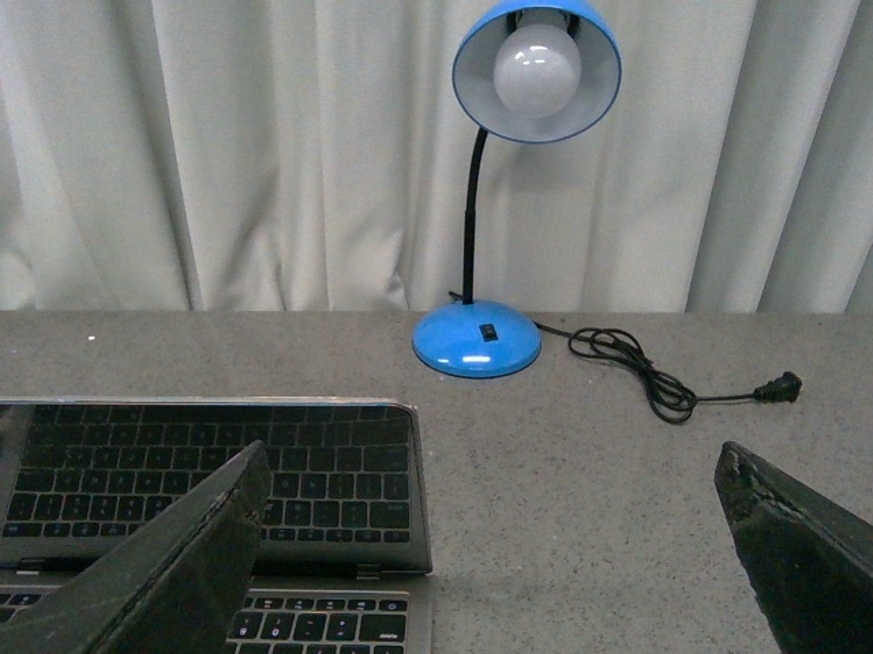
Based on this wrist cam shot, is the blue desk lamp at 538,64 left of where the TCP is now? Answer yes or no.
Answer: no
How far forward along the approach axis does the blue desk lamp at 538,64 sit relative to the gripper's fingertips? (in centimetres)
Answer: 32.9
